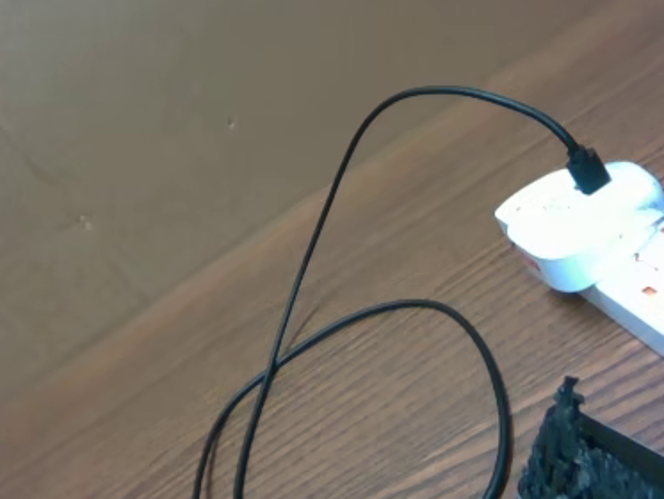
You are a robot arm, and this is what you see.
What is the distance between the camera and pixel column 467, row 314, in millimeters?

372 millimeters or so.

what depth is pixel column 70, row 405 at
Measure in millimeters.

About 555 millimeters from the camera.

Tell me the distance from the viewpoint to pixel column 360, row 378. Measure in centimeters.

Its depth is about 37.6 centimeters.

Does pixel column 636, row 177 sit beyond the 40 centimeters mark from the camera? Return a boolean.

False

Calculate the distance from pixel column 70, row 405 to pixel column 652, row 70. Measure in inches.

About 23.3 inches apart.

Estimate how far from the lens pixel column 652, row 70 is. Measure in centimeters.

Close to 47.0 centimeters.

